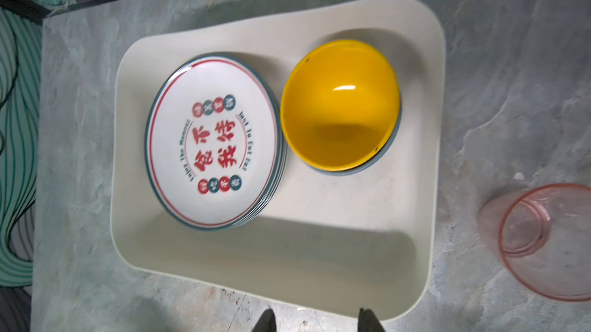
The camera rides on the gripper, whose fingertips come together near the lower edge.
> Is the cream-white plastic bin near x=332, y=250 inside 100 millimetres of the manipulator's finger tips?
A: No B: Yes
A
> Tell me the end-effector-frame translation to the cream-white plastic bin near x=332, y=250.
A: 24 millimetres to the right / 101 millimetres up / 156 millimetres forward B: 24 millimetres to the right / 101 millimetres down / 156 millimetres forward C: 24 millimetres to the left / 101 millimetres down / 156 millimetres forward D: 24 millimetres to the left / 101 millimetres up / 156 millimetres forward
B
